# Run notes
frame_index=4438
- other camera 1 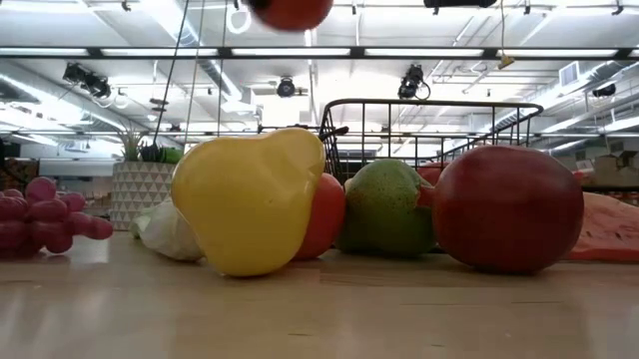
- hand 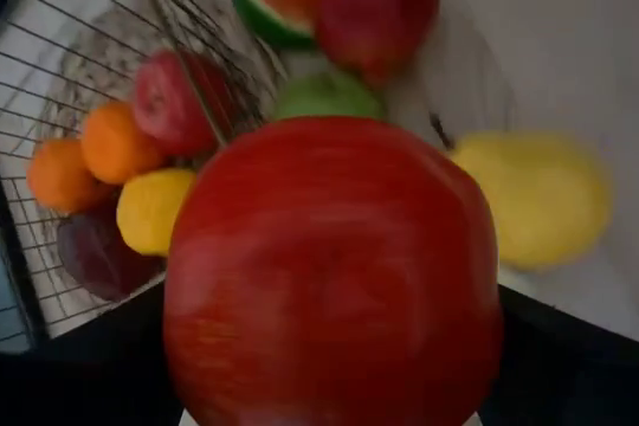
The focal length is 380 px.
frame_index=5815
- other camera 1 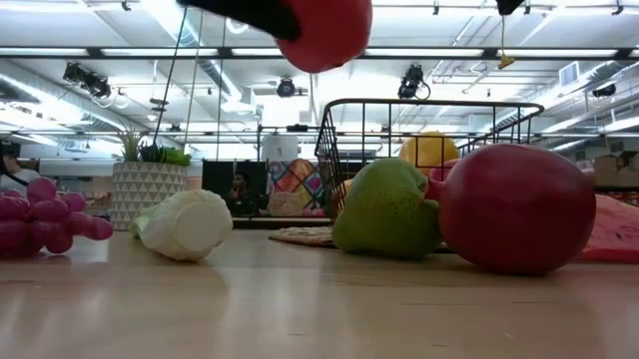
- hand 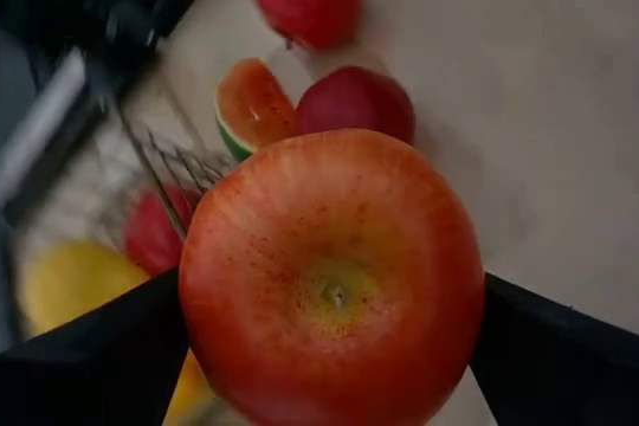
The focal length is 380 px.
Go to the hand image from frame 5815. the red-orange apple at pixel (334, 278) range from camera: 8.0 centimetres
